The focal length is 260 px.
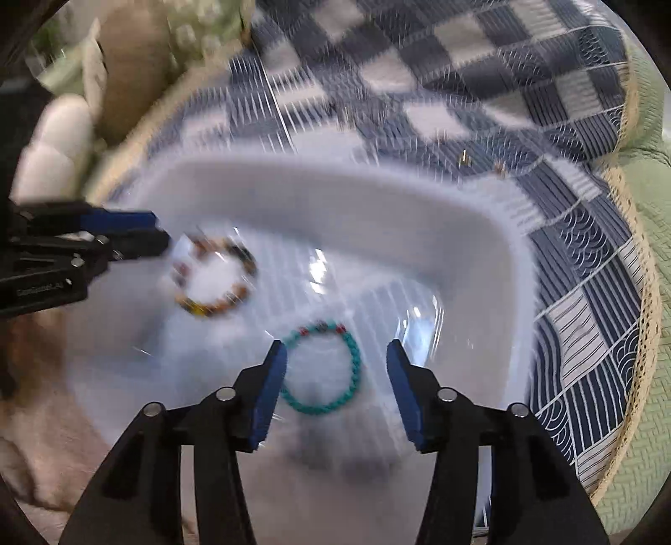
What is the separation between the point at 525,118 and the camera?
0.26 meters

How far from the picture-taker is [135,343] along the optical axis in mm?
169

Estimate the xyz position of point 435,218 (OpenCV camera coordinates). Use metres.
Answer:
(0.058, -0.035, 0.137)

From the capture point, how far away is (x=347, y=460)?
13.6 centimetres

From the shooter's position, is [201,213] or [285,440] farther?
[201,213]

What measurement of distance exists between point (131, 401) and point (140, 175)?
283 mm

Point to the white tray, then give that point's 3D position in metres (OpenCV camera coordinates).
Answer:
(336, 189), at (0.001, -0.054, 0.148)

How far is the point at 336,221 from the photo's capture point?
0.17 metres

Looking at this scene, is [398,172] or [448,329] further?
[448,329]

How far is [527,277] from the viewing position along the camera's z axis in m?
0.10

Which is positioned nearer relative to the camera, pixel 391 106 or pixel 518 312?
pixel 518 312

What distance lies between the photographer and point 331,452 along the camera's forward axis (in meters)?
0.14

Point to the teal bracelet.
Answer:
[321,369]

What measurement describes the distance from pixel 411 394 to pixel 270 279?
137 millimetres

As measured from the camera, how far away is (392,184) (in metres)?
0.13

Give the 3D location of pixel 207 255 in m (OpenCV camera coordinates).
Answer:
(-0.104, -0.019, 0.196)

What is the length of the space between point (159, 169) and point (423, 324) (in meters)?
0.23

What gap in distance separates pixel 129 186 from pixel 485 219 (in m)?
0.39

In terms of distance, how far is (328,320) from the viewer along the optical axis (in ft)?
0.57

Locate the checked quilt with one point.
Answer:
(545,126)
